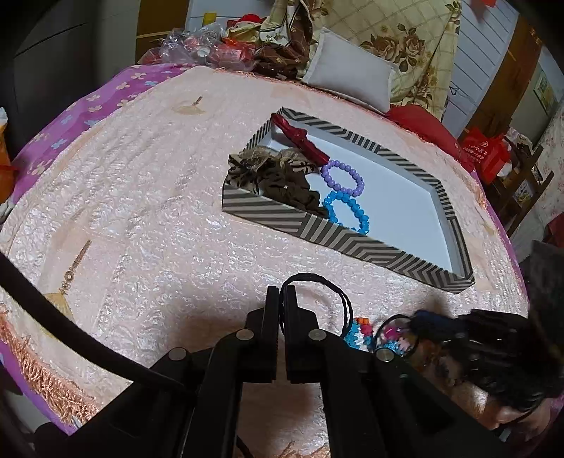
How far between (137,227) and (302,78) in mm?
885

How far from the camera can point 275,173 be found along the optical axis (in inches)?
8.40

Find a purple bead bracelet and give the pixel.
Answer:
[343,176]

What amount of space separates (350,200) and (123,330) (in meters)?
0.274

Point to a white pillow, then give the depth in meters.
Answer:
(349, 76), 0.702 meters

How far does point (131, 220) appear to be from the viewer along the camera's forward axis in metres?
0.177

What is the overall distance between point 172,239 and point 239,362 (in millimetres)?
148

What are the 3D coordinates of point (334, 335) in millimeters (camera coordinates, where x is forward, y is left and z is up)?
(78, -21, -39)

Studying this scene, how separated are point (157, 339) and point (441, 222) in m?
0.422

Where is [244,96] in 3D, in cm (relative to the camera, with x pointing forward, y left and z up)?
(40.8, 8.5, 31.6)

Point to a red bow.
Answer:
(300, 137)

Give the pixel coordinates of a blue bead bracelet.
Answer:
(347, 211)

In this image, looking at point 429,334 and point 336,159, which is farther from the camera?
point 336,159

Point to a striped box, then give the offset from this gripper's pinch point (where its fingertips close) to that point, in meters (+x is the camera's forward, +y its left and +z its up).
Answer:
(310, 228), offset (0.067, -0.026, 0.042)

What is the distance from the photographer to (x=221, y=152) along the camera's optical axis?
0.266m

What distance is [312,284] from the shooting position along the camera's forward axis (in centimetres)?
18.9

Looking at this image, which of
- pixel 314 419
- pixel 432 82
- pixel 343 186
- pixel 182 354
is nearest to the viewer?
pixel 182 354

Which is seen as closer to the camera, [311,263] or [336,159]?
[311,263]

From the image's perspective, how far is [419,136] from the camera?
1.936 ft

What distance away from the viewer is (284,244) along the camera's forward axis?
207 mm

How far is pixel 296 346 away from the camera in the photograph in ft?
0.247

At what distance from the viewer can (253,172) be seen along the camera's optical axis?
0.679 ft

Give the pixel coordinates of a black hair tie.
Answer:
[331, 292]
